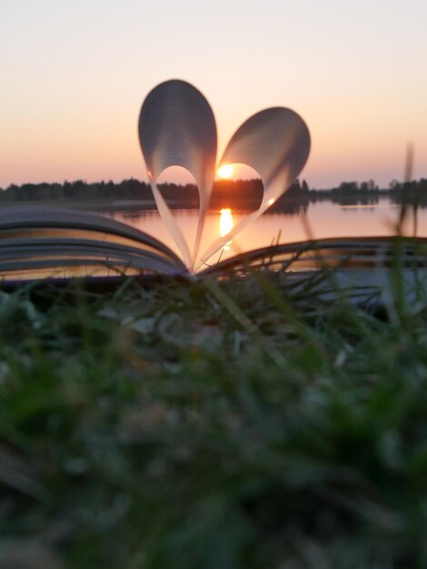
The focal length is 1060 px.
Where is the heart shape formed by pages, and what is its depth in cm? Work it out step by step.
Pixel: (195, 152)
Edge pixels: (139, 139), (301, 168)
Apparent size = √((301 − 139)² + (168 − 139)²) = 165 px
Actual size ≈ 6.5 cm
Depth = focal length × actual size / apparent size = 1060 × 6.5 / 165 = 41.8 cm
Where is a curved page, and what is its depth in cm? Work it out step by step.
Pixel: (179, 146)
Edge pixels: (173, 79), (190, 266)
Apparent size = √((190 − 173)² + (266 − 79)²) = 188 px
Actual size ≈ 7.5 cm
Depth = focal length × actual size / apparent size = 1060 × 7.5 / 188 = 42.3 cm
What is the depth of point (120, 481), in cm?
21.2
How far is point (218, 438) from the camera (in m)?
0.216
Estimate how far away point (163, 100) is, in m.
0.420
